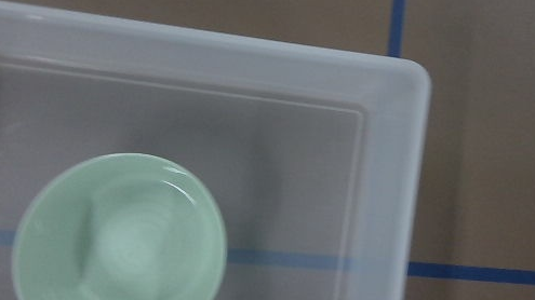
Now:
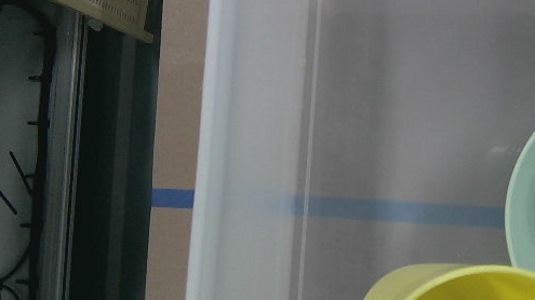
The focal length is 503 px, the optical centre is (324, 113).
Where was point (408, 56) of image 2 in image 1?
[8, 120]
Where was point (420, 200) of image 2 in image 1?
[2, 229]
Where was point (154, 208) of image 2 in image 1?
out of view
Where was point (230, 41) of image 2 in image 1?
out of view
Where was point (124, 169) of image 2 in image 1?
out of view
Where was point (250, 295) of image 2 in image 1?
out of view
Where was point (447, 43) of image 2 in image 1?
[40, 114]
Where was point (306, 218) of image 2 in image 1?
out of view
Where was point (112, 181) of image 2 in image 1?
out of view
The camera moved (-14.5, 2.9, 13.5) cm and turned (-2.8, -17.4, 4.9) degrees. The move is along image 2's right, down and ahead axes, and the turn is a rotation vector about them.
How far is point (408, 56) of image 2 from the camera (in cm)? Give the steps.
Match in image 1: (8, 120)
Lens distortion: small
With the camera's turn undone = (8, 120) rotated by (2.8, 17.4, -4.9) degrees = (192, 113)
Disparity in x = 192 − 408 = -216 px
Pixels from centre = 192 − 324 = -132 px
Depth = (focal length × move right − pixels from centre × move ahead) / disparity = (503 × (-14.5) − (-132) × 13.5) / (-216) = (-7293.5 − (-1782)) / (-216) = -5511.5 / (-216) = 25.5 cm
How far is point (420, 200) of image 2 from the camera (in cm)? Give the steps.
Match in image 1: (2, 229)
Lens distortion: small
With the camera's turn undone = (2, 229) rotated by (2.8, 17.4, -4.9) degrees = (197, 208)
Disparity in x = 197 − 420 = -223 px
Pixels from centre = 197 − 324 = -127 px
Depth = (focal length × move right − pixels from centre × move ahead) / disparity = (503 × (-14.5) − (-127) × 13.5) / (-223) = (-7293.5 − (-1714.5)) / (-223) = -5579 / (-223) = 25.0 cm
